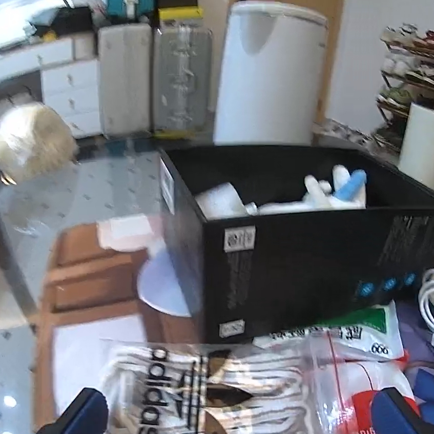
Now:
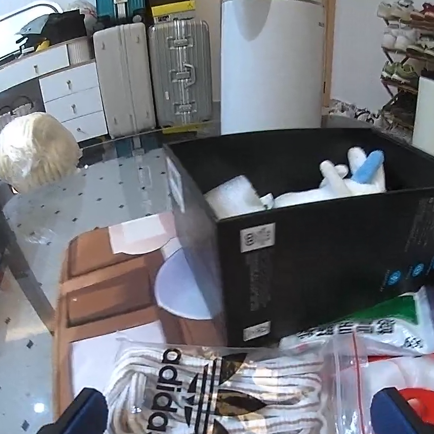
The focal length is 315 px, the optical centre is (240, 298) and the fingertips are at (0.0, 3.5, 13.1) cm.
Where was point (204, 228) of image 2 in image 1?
[191, 228]
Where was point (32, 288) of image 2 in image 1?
[15, 277]
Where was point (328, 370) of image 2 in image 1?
[306, 367]
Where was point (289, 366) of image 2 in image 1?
[270, 360]
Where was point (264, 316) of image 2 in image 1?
[240, 314]
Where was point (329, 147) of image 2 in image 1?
[316, 164]
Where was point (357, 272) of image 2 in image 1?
[331, 281]
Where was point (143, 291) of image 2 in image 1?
[126, 285]
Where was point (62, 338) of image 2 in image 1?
[47, 322]
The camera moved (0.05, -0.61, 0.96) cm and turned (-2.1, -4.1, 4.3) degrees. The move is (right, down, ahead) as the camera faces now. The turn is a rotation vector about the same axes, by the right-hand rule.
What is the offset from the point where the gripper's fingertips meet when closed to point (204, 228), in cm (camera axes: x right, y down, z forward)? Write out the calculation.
Same point in image 1: (191, 228)
Lens distortion: small
Corrected for the turn = (191, 228) rotated by (2.1, 4.1, -4.3) degrees = (208, 220)
Parallax in y = 220 - 228 = -8 px, too small to triangulate
Estimated depth ~ 11.8 cm
Right of the camera = (x - centre x) * depth / focal length = (204 - 240) * 11.8 / 315 = -1.3 cm
Down from the camera = (y - centre y) * depth / focal length = (228 - 298) * 11.8 / 315 = -2.6 cm
From the fingertips = (right, down, depth) - fingertips = (-1.3, -2.6, 11.8) - (0.0, 3.5, 13.1) = (-1.3, -6.1, -1.3) cm
Between the fingers? no
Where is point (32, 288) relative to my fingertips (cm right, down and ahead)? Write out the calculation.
Same point in image 1: (15, 277)
Lens distortion: too large to triangulate
Estimated depth ~ 20.3 cm
Right of the camera ~ -15.9 cm
Down from the camera ~ -0.8 cm
From the fingertips = (right, down, depth) - fingertips = (-15.9, -0.8, 20.3) - (0.0, 3.5, 13.1) = (-15.9, -4.3, 7.2) cm
Between the fingers? no
